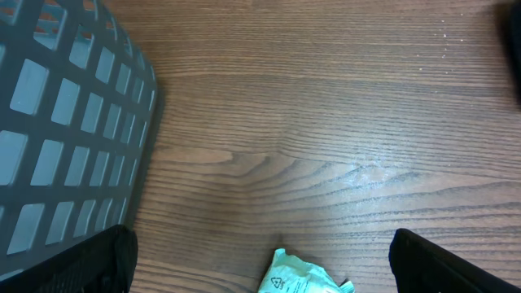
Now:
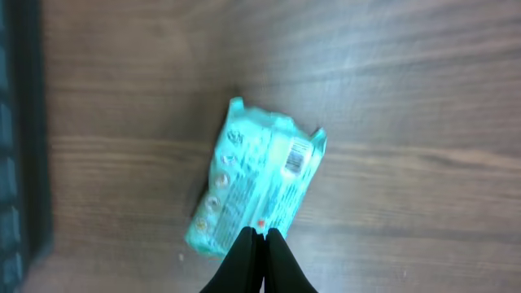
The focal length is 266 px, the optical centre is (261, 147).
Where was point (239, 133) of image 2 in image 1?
[281, 280]
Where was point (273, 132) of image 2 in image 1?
[308, 280]
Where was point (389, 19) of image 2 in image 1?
[401, 199]
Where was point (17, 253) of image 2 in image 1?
out of view
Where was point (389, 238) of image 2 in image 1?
out of view
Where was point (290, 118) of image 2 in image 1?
[322, 269]
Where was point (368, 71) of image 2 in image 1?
[387, 236]
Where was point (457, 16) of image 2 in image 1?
[456, 201]
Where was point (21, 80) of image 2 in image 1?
[132, 218]
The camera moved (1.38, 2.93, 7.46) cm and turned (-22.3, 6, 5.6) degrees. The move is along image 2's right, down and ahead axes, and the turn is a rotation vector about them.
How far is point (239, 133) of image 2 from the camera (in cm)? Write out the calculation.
Same point in image 1: (281, 280)
Lens distortion: small
Without the rotation = (281, 280) rotated by (22.3, -6, -5.6) degrees = (259, 166)
Shift in y = 166 - 133 = 33 px
Pixels from centre = 166 - 147 = 19 px
Depth = (focal length * move down - pixels from centre * move ahead) / shift = (266 * 2.93 - 19 * 7.46) / 33 = (779.38 - 141.74) / 33 = 637.64 / 33 = 19.3 cm
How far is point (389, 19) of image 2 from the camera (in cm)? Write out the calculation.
Same point in image 1: (401, 199)
Lens distortion: small
Without the rotation = (401, 199) rotated by (22.3, -6, -5.6) degrees = (367, 82)
Shift in y = 82 - 19 = 63 px
Pixels from centre = 82 - 147 = -65 px
Depth = (focal length * move down - pixels from centre * move ahead) / shift = (266 * 2.93 - (-65) * 7.46) / 63 = (779.38 - (-484.9)) / 63 = 1264.28 / 63 = 20.1 cm
